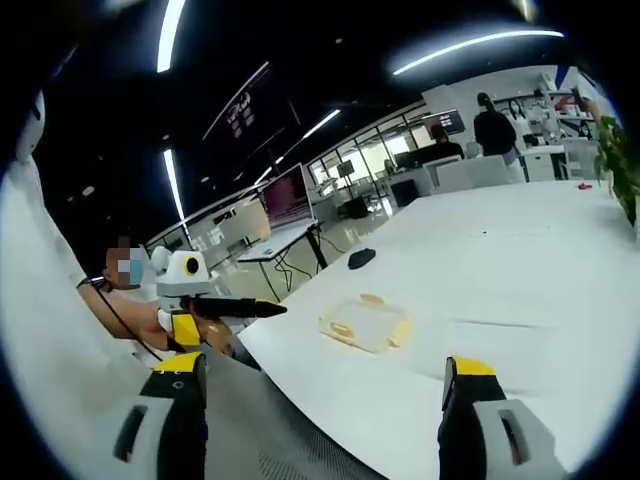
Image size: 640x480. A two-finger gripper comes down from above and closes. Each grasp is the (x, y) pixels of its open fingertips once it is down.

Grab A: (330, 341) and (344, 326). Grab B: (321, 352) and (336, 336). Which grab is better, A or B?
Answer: A

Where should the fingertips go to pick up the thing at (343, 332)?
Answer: [[337, 344], [351, 327]]

